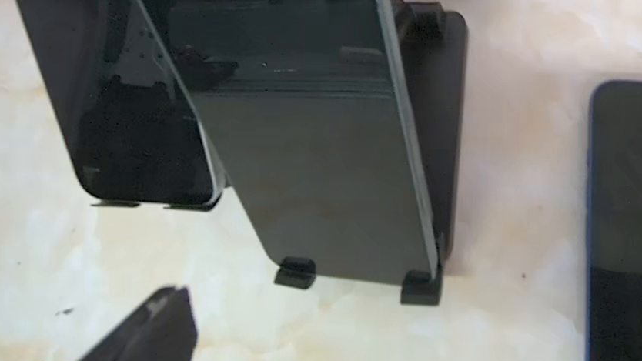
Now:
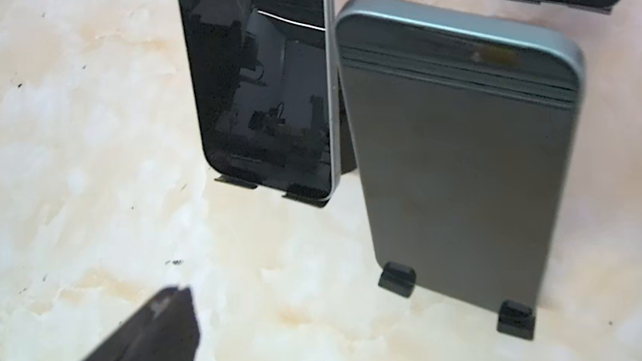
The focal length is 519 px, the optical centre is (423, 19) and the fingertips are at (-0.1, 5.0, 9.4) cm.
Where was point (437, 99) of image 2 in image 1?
[259, 43]
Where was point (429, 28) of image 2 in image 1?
out of view
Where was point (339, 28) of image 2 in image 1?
out of view
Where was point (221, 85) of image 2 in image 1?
[82, 100]
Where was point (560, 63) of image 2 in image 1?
out of view
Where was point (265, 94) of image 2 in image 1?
[136, 105]
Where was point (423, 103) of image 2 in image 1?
[251, 59]
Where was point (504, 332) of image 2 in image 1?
[409, 303]
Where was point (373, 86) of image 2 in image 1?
[186, 36]
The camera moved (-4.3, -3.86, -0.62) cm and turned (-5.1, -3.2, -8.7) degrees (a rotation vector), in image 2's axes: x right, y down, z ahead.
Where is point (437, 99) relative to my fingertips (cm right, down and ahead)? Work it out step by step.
Match in image 1: (259, 43)
Lens distortion: small
Corrected for the turn = (259, 43) rotated by (5.1, 3.2, 8.7) degrees = (292, -26)
Disparity in x = 292 - 437 = -145 px
Pixels from centre = 292 - 423 = -131 px
Depth = (focal length * move right - pixels from centre * move ahead) / disparity = (519 * (-4.3) - (-131) * (-0.62)) / (-145) = (-2231.7 - 81.22) / (-145) = -2312.92 / (-145) = 16.0 cm
Right of the camera: about 0.4 cm
Down from the camera: about 2.3 cm
Offset = (right, down, depth) - fingertips = (0.4, 2.3, 16.0) - (-0.1, 5.0, 9.4) = (0.5, -2.7, 6.6) cm
Would closing now pinch that exact spot? no
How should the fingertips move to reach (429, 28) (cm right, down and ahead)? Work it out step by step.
Match in image 1: out of view, so can't triangulate
Estimated depth: about 13.4 cm
Right of the camera = (x - centre x) * depth / focal length = (429 - 423) * 13.4 / 519 = 0.2 cm
Down from the camera = (y - centre y) * depth / focal length = (28 - 19) * 13.4 / 519 = 0.2 cm
Offset = (right, down, depth) - fingertips = (0.2, 0.2, 13.4) - (-0.1, 5.0, 9.4) = (0.3, -4.8, 4.0) cm
Would closing now pinch that exact spot? no
